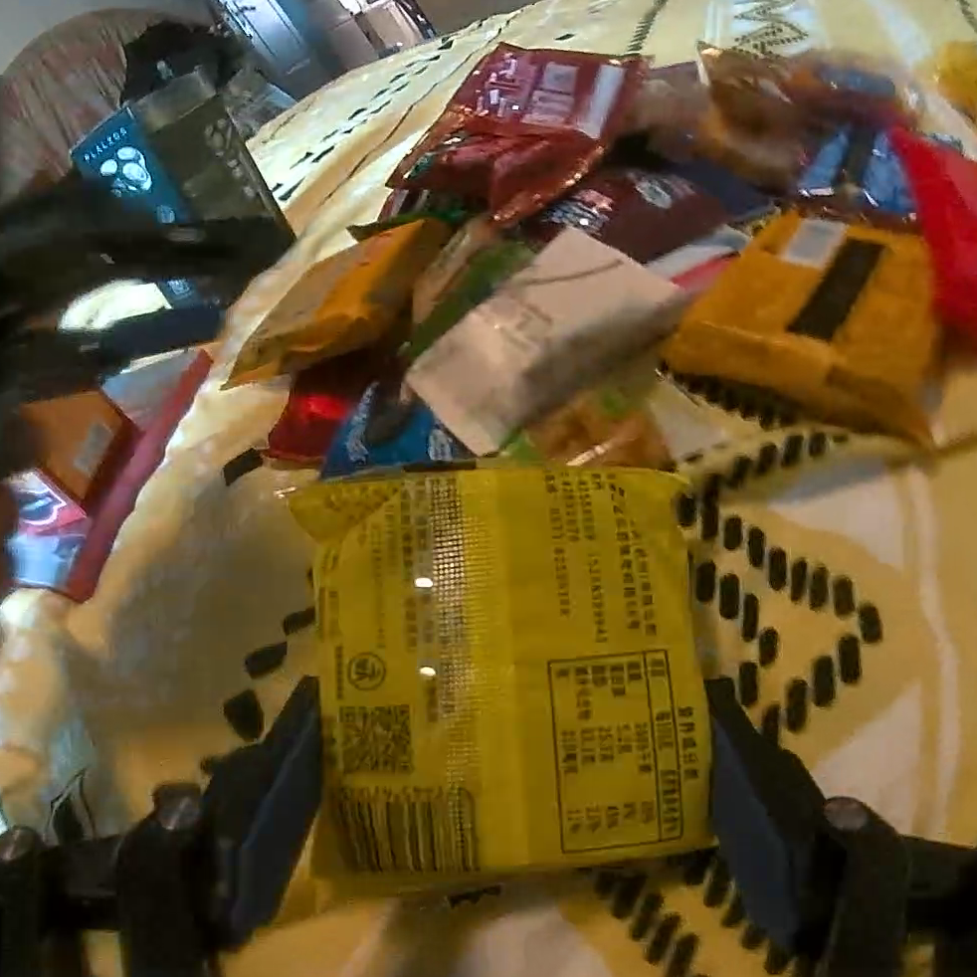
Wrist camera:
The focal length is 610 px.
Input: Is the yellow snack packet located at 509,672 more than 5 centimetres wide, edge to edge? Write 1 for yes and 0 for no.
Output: 1
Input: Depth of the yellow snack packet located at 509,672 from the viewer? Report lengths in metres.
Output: About 0.106 metres
